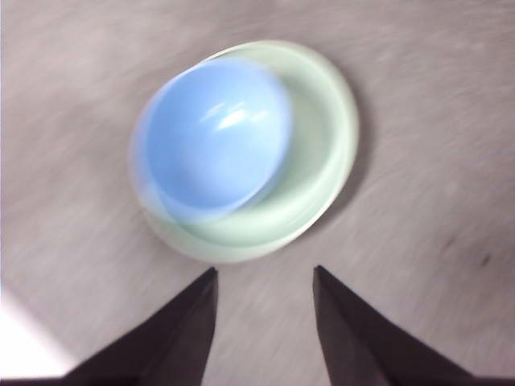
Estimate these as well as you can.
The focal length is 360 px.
* **fingertip distance (the bowl at x=213, y=136):** 9 inches
